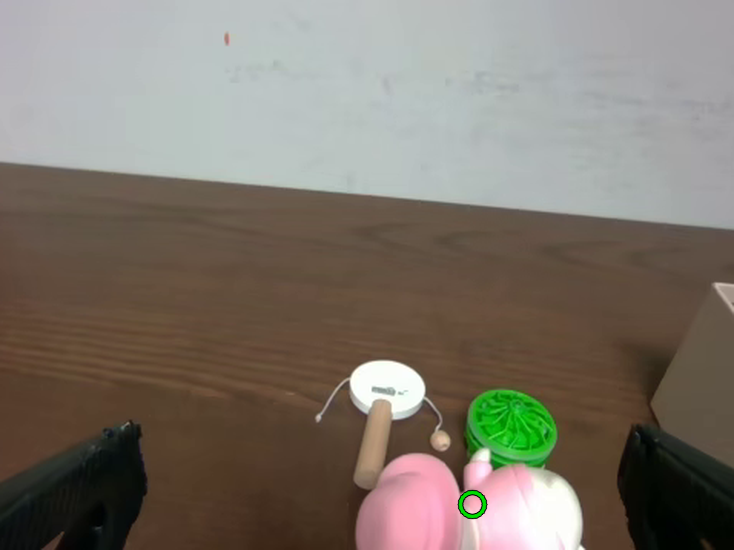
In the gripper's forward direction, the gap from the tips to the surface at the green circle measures 9.0 cm.
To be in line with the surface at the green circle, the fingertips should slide 4.6 cm to the right.
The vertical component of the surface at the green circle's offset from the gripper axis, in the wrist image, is 12.6 cm down.
